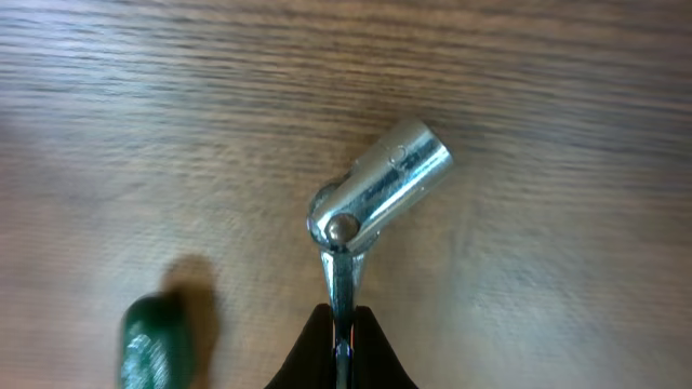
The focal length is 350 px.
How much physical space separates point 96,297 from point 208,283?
38 millimetres

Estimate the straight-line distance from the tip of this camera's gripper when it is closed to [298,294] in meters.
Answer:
0.017

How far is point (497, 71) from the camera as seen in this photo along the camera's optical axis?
0.081 metres

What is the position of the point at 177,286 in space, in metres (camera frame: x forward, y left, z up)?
(0.106, 0.050, -0.028)

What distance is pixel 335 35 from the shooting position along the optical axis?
8.0 cm

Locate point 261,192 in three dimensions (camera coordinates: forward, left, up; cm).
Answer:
(9.4, 2.2, 0.0)

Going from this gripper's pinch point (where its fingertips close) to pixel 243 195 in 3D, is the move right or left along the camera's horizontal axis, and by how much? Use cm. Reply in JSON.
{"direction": "left", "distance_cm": 2.7}

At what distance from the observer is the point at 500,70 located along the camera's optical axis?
8.1 centimetres

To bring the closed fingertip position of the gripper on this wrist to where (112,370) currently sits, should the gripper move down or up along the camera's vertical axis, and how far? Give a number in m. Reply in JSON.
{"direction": "down", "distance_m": 0.026}

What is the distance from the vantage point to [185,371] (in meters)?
0.104

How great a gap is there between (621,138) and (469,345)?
7.0 cm

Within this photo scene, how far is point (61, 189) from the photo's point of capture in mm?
98

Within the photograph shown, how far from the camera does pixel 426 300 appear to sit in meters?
0.103

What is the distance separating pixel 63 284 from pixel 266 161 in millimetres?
79

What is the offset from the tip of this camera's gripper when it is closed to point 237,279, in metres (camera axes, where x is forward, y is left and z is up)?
(0.009, 0.031, 0.009)

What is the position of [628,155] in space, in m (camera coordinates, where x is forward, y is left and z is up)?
(0.085, -0.070, 0.009)

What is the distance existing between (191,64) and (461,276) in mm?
90

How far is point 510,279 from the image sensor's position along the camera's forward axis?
0.324 ft

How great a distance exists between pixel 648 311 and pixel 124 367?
0.148 m

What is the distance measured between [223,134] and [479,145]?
6.5cm

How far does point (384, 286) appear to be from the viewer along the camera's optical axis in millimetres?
102

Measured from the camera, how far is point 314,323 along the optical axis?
0.079 meters
